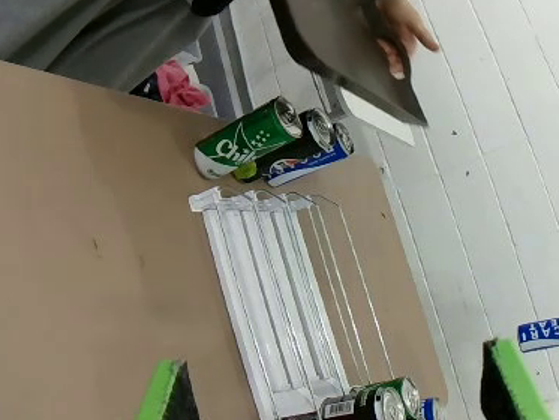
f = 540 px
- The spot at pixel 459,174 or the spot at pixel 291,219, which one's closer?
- the spot at pixel 291,219
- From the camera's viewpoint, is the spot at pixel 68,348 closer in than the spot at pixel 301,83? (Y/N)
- Y
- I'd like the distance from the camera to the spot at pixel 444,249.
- 2.08 m
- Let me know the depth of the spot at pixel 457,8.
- 2.08 m
